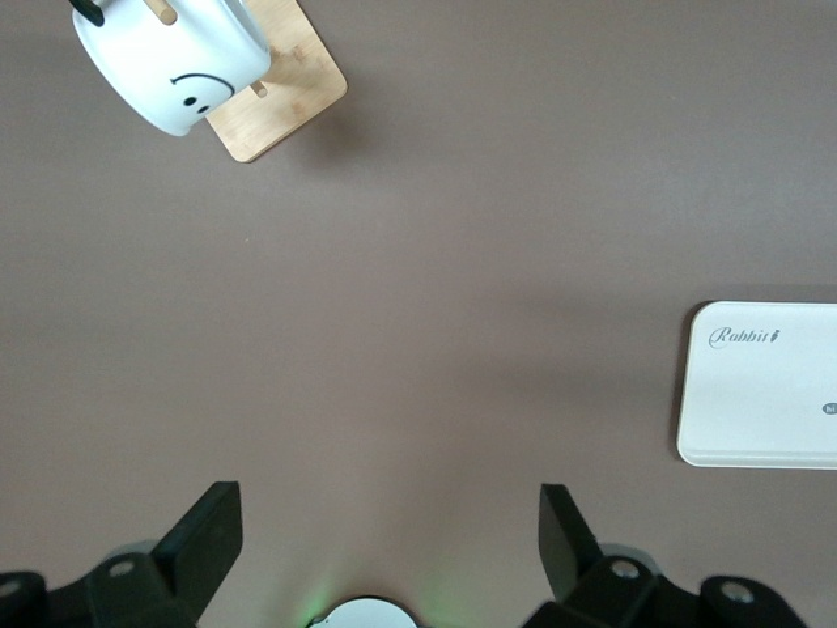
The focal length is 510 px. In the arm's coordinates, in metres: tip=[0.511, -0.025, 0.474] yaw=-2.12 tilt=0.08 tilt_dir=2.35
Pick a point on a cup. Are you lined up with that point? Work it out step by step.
Cup: at (181, 68)
Where the gripper would land: (421, 307)
Offset right in the image ≈ -0.141 m
Offset up in the image ≈ 0.196 m
Image right, in the arm's axes = (cos(yaw), sin(yaw)) = (cos(-2.12), sin(-2.12)) = (-0.522, -0.853)
Image up, in the arm's axes = (-sin(yaw), cos(yaw)) = (0.853, -0.522)
Move = offset right × image right + offset up × image up = -0.141 × (-0.522, -0.853) + 0.196 × (0.853, -0.522) = (0.241, 0.018) m
Target = tip + move = (0.511, -0.025) + (0.241, 0.018) = (0.752, -0.007) m
Distance to move = √(0.241² + 0.018²) = 0.242 m
Lined up (within 0.02 m)? 0.242 ≥ 0.02, so no
